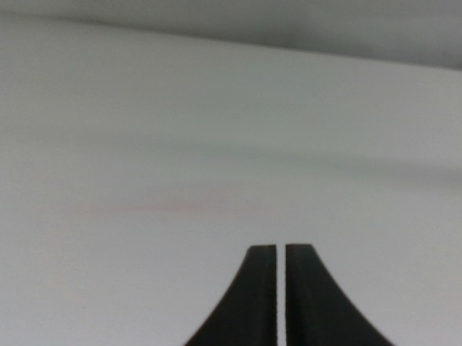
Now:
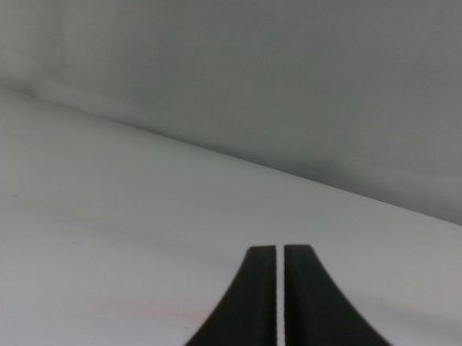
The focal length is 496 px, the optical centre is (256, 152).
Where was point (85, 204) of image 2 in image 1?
[33, 113]
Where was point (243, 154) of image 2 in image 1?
[202, 31]
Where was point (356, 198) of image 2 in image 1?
[330, 58]
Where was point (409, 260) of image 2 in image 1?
[391, 113]
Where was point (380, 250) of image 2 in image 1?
[359, 108]
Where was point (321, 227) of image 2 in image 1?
[295, 95]
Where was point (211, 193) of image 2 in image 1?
[171, 79]
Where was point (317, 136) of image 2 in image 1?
out of view
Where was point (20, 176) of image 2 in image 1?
out of view
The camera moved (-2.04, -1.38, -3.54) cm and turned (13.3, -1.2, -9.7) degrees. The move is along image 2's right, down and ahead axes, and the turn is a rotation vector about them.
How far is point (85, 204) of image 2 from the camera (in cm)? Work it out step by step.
In image 1: (33, 113)
Lens distortion: small
Corrected for the turn = (33, 113) rotated by (-13.3, 1.2, 9.7) degrees = (45, 192)
Parallax in x = 45 − 85 = -40 px
Pixels from centre = 45 − 256 = -211 px
Depth = (focal length × move right − pixels from centre × move ahead) / parallax = (496 × (-2.04) − (-211) × (-3.54)) / (-40) = (-1011.84 − 746.94) / (-40) = -1758.78 / (-40) = 44.0 cm
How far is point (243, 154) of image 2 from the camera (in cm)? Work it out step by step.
In image 1: (202, 31)
Lens distortion: small
Corrected for the turn = (202, 31) rotated by (-13.3, 1.2, 9.7) degrees = (225, 142)
Parallax in x = 225 − 243 = -18 px
Pixels from centre = 225 − 256 = -31 px
Depth = (focal length × move right − pixels from centre × move ahead) / parallax = (496 × (-2.04) − (-31) × (-3.54)) / (-18) = (-1011.84 − 109.74) / (-18) = -1121.58 / (-18) = 62.3 cm
